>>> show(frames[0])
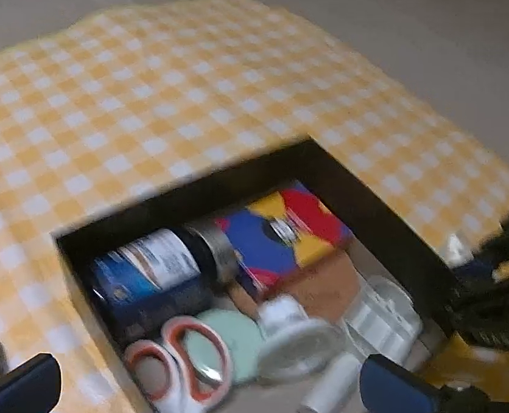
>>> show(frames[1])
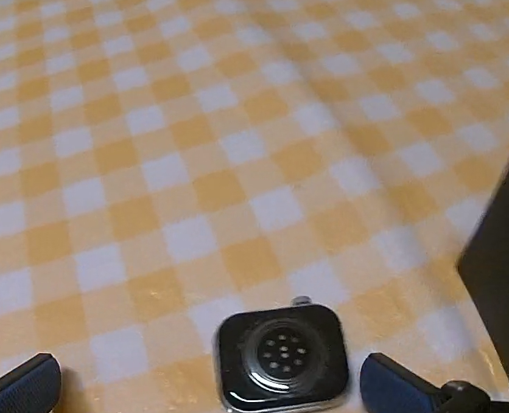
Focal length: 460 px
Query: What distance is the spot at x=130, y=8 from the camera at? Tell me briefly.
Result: Roughly 11.2 inches from the viewpoint.
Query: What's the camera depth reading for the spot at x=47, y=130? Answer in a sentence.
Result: The depth is 8.6 inches.
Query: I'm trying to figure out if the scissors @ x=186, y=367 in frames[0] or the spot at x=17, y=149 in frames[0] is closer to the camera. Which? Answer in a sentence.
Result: The scissors @ x=186, y=367 in frames[0] is nearer.
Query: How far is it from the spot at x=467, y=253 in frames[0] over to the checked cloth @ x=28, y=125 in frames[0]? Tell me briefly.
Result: About 15.6 inches apart.
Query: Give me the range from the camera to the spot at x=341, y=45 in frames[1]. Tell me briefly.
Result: Estimated at 9.8 inches.
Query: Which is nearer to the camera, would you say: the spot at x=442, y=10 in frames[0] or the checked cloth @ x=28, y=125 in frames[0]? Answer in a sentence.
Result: That would be the checked cloth @ x=28, y=125 in frames[0].
